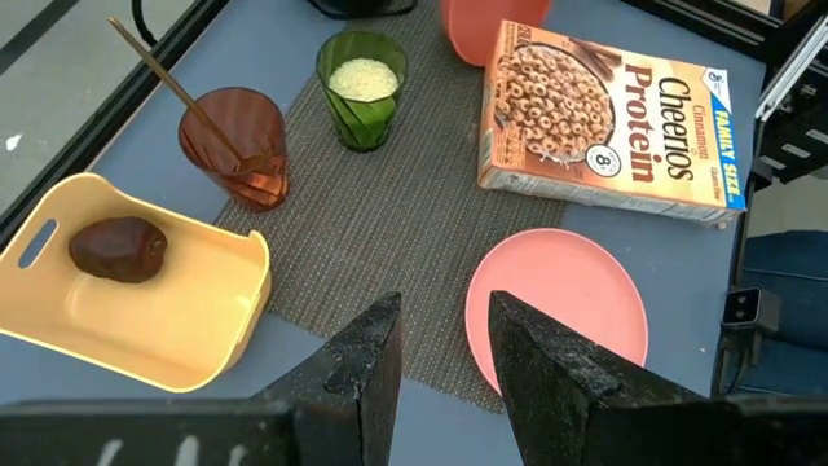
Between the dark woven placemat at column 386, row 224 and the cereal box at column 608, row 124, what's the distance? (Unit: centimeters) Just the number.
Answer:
28.2
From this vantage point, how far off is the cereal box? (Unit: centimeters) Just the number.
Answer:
48.3
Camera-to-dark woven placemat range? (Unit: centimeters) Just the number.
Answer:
46.8
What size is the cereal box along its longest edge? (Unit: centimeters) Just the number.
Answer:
30.4
